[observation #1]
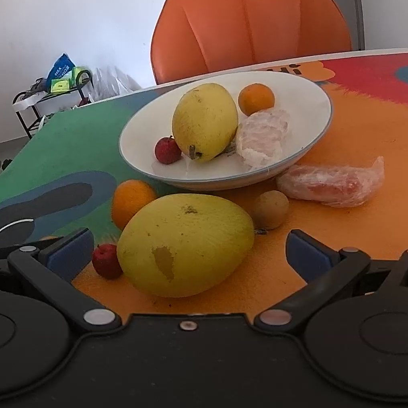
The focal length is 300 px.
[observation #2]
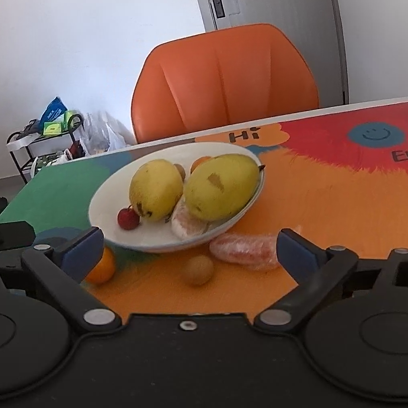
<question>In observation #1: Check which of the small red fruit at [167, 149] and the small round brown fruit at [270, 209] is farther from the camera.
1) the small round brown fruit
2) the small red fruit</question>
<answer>2)</answer>
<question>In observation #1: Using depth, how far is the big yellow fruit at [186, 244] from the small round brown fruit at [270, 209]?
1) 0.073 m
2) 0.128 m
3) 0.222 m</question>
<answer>1)</answer>
